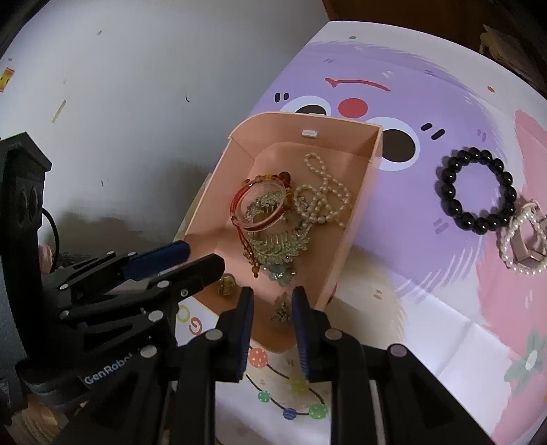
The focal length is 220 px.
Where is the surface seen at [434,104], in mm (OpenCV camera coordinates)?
(174, -132, 162)

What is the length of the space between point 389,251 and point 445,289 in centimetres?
5.9

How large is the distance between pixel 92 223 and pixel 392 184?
72.8 cm

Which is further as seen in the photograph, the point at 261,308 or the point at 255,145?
the point at 255,145

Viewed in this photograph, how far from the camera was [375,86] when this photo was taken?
7.80 inches

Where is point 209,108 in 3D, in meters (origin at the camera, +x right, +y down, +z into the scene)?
(-0.224, -0.407, 0.674)

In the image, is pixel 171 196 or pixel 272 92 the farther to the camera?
pixel 171 196

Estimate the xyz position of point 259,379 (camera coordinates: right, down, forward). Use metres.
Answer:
(-0.013, 0.142, 0.159)

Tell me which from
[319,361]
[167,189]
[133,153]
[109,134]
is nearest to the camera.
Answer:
[319,361]

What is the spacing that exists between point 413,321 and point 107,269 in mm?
227

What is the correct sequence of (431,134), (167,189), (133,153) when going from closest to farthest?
(431,134) < (133,153) < (167,189)

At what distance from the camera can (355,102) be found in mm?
202

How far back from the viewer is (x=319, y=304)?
12.8cm

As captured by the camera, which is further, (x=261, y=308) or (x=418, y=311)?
(x=261, y=308)

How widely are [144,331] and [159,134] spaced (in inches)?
26.60

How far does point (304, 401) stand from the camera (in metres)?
0.14

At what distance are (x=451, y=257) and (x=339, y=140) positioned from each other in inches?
5.36

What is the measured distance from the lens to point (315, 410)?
130 millimetres

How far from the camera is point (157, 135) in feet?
1.87

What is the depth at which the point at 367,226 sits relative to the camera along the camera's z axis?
0.540ft

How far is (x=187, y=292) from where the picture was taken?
0.359 feet

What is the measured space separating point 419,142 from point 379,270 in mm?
128

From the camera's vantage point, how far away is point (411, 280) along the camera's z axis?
138 mm
